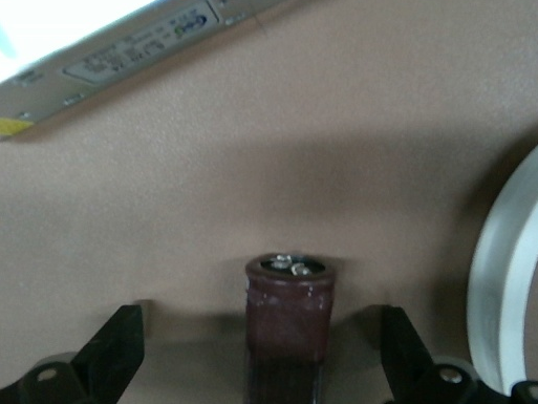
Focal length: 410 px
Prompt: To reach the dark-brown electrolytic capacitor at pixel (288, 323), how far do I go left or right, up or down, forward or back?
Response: right by 1.1 cm, up by 2.1 cm and back by 4.0 cm

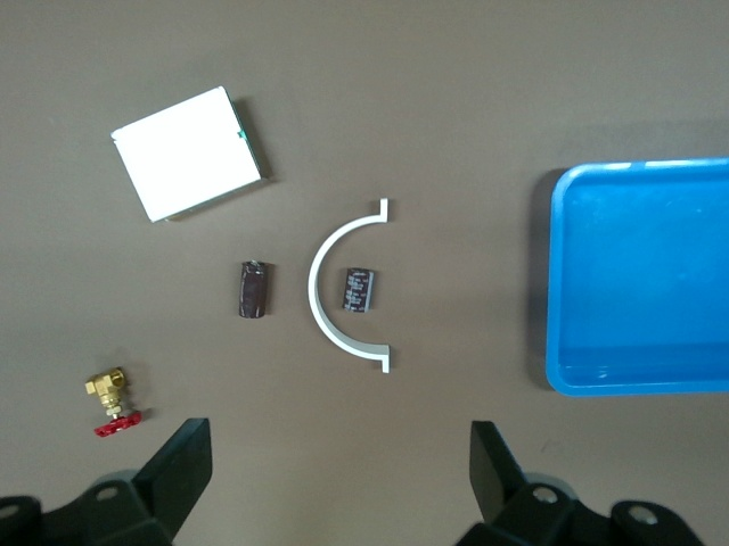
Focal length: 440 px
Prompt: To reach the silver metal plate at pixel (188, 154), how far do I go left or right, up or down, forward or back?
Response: left by 17.7 cm, up by 16.5 cm and forward by 30.7 cm

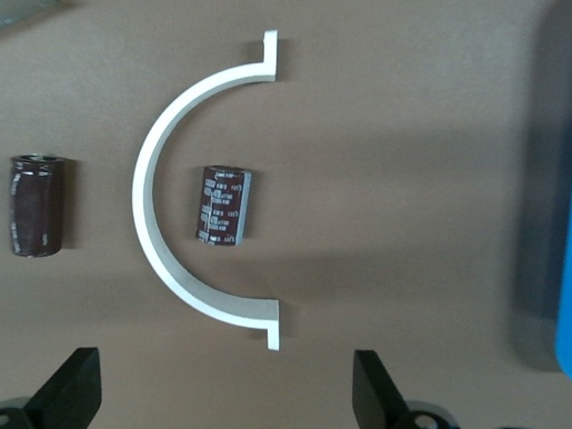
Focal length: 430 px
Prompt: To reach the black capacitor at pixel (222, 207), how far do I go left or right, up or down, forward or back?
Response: left by 0.8 cm, up by 5.5 cm and forward by 10.2 cm

